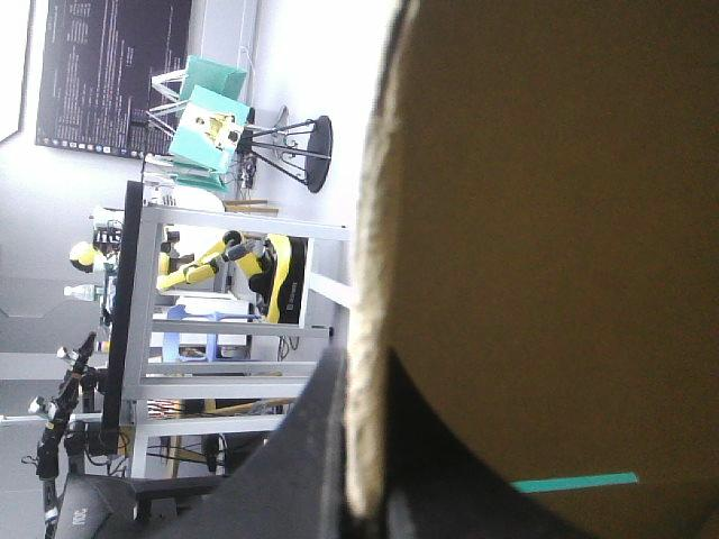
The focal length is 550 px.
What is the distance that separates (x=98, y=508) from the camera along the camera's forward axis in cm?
131.9

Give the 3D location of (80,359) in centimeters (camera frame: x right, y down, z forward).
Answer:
(-111.7, 48.0, 228.3)

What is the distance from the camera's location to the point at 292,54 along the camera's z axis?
13.069ft

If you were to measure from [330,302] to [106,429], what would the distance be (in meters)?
1.334

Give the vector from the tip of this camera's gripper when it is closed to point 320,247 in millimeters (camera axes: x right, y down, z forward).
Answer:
(-187, -2, 2894)

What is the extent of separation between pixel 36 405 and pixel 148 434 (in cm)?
36.5

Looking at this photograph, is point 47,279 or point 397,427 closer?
point 397,427

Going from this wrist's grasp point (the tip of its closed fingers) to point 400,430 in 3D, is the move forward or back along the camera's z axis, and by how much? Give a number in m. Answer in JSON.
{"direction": "back", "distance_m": 0.037}

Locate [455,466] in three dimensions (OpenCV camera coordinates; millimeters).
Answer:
(13, 29, 73)

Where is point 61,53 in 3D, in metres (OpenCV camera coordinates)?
(-2.460, -1.587, 4.707)

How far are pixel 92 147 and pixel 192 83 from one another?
2117mm

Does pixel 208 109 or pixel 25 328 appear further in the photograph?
pixel 25 328

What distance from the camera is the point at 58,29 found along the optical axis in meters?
4.678

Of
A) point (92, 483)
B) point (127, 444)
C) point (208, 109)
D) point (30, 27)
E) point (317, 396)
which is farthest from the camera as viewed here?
point (30, 27)

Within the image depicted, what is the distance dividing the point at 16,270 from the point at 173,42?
93.67 inches

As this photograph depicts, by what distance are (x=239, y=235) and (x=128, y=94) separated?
228.9 cm

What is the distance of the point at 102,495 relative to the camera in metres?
1.330

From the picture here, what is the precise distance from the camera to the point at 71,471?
1831mm

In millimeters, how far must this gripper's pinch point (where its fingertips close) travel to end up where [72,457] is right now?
2051

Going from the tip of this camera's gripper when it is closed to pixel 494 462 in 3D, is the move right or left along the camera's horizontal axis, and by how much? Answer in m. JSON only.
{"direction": "right", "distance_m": 0.036}

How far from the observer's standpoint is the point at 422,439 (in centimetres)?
8.0

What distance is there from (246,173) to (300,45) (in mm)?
1349

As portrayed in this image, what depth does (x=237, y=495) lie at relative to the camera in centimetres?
6.7

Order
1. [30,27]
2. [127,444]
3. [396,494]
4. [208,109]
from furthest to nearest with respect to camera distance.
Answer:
1. [30,27]
2. [208,109]
3. [127,444]
4. [396,494]

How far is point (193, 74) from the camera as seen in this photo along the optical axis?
320.4 centimetres

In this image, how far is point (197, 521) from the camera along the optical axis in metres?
0.061

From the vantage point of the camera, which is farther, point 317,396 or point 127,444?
point 127,444
